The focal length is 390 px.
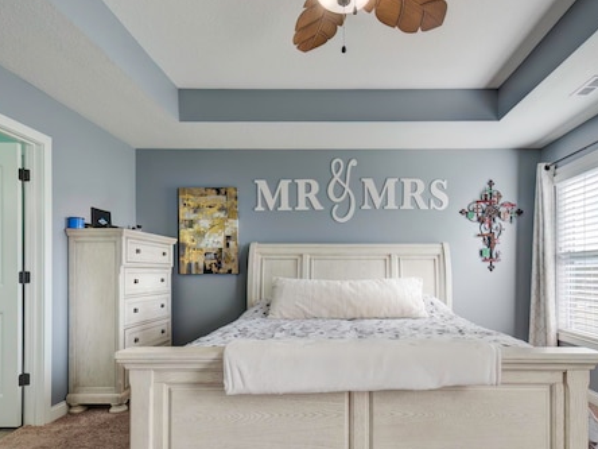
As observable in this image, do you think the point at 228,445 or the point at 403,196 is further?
the point at 403,196

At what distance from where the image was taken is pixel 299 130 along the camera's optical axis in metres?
3.50

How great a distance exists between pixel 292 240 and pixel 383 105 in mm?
1532

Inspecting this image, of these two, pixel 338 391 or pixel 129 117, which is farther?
pixel 129 117

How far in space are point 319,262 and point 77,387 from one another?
2193 millimetres

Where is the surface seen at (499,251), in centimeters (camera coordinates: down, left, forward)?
(27, -200, 380)

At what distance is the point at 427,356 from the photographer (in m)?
1.49

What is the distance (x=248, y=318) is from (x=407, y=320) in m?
1.26

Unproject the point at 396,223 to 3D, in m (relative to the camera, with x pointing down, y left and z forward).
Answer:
(-0.01, -0.99, 3.90)

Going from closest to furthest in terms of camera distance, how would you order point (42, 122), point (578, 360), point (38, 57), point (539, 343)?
point (578, 360) < point (38, 57) < point (42, 122) < point (539, 343)

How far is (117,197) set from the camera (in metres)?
3.81

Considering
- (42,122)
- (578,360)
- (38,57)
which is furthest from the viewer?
(42,122)

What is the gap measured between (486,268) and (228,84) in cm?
294

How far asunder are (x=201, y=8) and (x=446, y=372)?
89.2 inches

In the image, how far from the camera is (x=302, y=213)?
3.98 metres

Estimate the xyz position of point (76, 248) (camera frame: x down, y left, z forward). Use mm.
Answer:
(192, 1669, 3090)

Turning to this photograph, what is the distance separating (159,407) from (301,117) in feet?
7.89

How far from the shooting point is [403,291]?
10.3 feet

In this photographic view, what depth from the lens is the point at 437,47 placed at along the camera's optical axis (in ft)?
8.62

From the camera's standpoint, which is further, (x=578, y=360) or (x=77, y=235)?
(x=77, y=235)

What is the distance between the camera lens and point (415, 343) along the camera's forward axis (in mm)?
1543

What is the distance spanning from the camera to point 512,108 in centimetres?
293

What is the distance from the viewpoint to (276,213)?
13.1 feet
